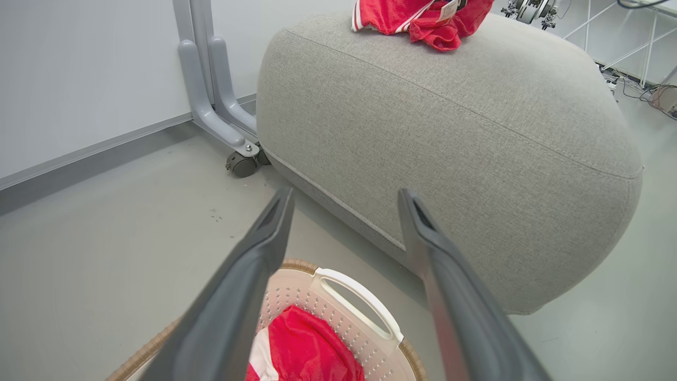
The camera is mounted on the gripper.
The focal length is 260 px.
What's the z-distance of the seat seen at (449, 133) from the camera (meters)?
roughly 0.285 meters
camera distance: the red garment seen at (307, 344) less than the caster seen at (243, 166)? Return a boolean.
true
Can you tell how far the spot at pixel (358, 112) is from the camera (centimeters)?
roughly 33.2 centimeters
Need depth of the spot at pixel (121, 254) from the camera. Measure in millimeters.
roughly 412 millimeters
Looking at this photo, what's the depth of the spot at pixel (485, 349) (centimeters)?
roughly 5.1 centimeters
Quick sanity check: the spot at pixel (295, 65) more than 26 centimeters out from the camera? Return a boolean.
true
